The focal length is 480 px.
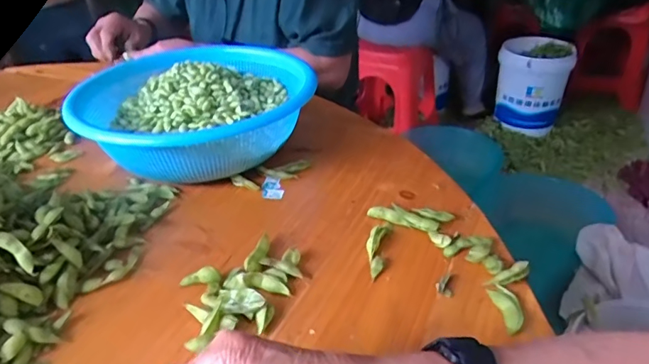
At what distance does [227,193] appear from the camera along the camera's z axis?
1.766ft

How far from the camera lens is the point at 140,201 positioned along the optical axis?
0.511 meters

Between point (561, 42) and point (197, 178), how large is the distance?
7.430 feet

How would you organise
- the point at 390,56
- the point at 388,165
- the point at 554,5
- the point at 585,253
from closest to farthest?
1. the point at 388,165
2. the point at 585,253
3. the point at 390,56
4. the point at 554,5

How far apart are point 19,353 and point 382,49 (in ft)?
5.830

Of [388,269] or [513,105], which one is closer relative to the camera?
[388,269]

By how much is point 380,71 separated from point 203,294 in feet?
5.585

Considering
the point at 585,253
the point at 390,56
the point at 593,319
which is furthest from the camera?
the point at 390,56

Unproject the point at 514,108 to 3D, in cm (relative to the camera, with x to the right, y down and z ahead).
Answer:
(88.2, -34.3, 222.4)

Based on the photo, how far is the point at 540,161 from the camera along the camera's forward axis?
6.460 ft

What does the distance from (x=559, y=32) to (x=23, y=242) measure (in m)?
2.446

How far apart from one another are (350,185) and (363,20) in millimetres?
1487

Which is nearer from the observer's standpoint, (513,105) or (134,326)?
(134,326)

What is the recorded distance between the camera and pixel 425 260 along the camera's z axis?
0.443m

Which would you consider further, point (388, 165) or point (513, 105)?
point (513, 105)

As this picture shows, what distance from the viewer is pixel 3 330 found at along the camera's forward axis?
361 millimetres

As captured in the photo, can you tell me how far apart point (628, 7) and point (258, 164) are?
237.7cm

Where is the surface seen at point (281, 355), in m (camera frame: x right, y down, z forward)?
(-0.021, 0.085, 0.235)

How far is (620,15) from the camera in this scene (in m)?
2.283

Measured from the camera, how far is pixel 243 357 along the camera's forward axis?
0.232 m

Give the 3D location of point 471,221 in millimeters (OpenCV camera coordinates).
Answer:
(149, 39, 483)

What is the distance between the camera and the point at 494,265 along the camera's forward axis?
0.411m

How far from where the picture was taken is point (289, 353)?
0.238 m
